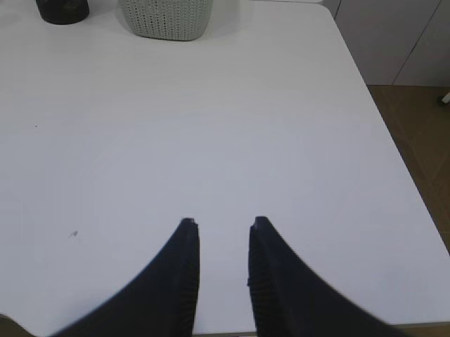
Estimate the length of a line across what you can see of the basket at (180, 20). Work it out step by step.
Real size ≈ 13.0 cm
Edges: (126, 20), (208, 20)
Apparent size = 208 - 126 = 82 px
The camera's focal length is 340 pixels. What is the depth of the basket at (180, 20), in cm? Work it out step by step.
Distance from the camera = focal length · real size / apparent size = 340 · 13.0 / 82 = 53.9 cm
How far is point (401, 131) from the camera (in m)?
1.458
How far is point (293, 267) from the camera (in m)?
0.084
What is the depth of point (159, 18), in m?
0.532
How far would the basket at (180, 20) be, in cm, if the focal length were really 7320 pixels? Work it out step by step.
Distance from the camera = focal length · real size / apparent size = 7320 · 13.0 / 82 = 1160.5 cm
